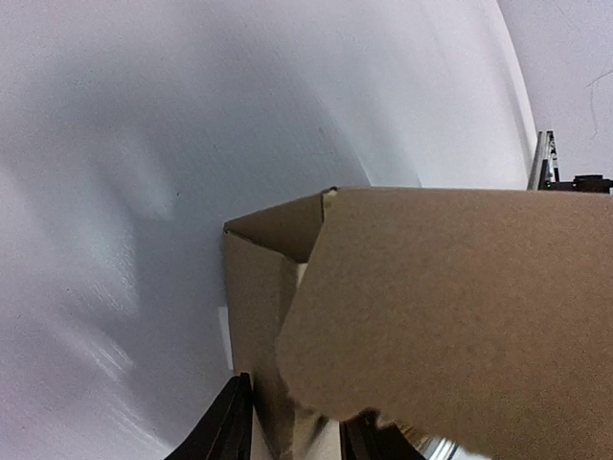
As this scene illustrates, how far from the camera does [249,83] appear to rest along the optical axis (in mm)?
134

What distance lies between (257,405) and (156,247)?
0.066 m

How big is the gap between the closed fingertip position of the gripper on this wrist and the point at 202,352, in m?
0.050

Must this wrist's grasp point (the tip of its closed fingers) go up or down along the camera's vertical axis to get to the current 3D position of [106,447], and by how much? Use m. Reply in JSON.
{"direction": "down", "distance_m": 0.037}

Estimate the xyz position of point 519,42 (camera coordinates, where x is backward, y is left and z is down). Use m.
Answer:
(-0.478, -0.446, -0.364)

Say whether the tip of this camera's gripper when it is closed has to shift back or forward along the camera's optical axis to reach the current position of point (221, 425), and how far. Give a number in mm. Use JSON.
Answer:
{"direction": "back", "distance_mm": 28}

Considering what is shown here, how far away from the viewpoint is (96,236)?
0.322 ft

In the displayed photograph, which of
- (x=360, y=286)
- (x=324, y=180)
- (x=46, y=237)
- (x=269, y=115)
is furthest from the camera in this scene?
(x=324, y=180)

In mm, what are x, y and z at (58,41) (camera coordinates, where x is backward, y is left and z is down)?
(-83, 86, -66)

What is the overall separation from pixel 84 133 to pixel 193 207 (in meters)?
0.050

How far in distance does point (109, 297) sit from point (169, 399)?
0.162ft

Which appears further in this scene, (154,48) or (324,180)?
(324,180)

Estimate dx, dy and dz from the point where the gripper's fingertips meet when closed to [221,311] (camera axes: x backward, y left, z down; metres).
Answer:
(-0.036, 0.031, -0.017)

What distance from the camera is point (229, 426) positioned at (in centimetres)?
6.5

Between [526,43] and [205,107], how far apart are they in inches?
26.94

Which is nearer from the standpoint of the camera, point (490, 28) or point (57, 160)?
point (57, 160)

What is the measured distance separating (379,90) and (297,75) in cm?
6.7

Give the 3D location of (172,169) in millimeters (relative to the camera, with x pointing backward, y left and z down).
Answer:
(-115, 47, -21)

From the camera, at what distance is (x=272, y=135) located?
0.468 feet

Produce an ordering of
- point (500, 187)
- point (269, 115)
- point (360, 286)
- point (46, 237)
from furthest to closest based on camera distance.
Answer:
point (500, 187) → point (269, 115) → point (46, 237) → point (360, 286)

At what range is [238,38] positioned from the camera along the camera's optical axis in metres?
0.129

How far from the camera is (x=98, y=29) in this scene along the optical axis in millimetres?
91

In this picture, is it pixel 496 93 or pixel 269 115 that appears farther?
pixel 496 93

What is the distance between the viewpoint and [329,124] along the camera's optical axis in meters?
0.164

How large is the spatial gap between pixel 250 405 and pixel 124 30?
0.452ft

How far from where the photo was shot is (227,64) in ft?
0.416

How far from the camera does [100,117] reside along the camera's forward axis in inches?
3.80
